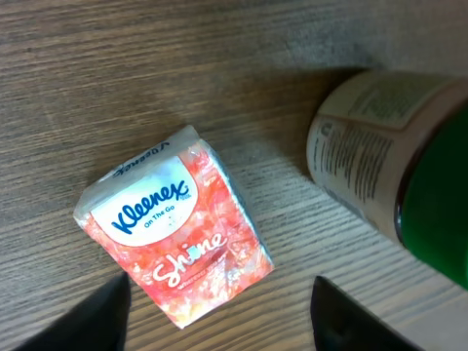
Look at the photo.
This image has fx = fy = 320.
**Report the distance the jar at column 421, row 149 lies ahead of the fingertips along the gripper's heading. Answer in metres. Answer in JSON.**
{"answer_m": 0.021}

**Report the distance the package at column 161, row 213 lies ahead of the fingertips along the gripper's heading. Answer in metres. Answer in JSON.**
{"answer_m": 0.028}

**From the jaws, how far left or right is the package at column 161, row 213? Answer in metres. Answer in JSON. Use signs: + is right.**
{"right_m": -0.022}

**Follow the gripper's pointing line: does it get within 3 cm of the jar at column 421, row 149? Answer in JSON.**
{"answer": false}

